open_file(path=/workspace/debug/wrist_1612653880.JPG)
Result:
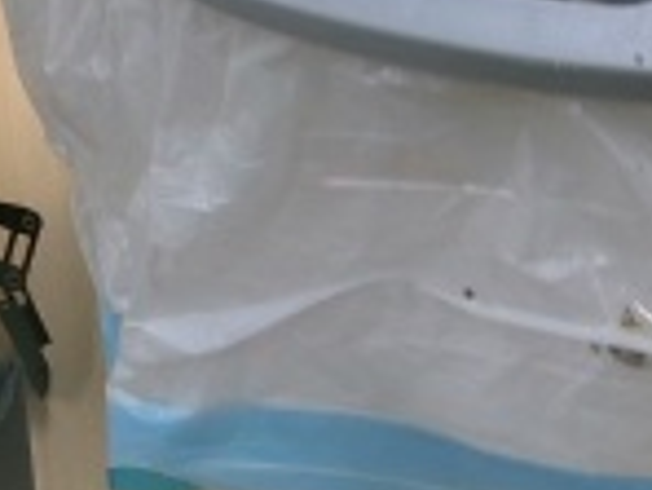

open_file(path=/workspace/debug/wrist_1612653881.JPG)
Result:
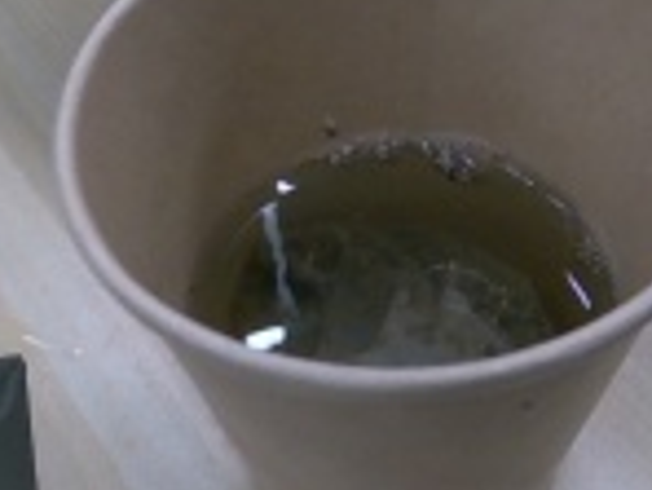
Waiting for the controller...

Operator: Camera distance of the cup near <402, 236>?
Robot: 144 mm.
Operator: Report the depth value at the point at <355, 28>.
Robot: 139 mm.
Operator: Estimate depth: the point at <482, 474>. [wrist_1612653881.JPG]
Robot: 108 mm.
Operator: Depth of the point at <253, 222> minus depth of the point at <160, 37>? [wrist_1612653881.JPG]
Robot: 26 mm.
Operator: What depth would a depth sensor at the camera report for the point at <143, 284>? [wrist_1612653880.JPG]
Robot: 182 mm.
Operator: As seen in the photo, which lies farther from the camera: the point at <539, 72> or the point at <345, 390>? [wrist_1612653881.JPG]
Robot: The point at <539, 72>.
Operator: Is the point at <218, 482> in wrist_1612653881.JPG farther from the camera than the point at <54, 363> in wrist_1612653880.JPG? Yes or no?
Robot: No.
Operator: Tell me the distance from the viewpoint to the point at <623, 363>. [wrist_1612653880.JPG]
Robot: 155 mm.
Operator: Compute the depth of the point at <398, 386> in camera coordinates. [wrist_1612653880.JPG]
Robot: 179 mm.
